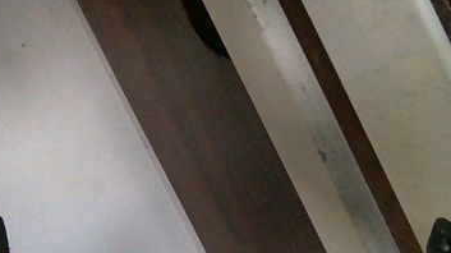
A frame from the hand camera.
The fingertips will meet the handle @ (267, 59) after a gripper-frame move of 0.01 metres to the right, 0.03 metres up and 0.01 metres forward.
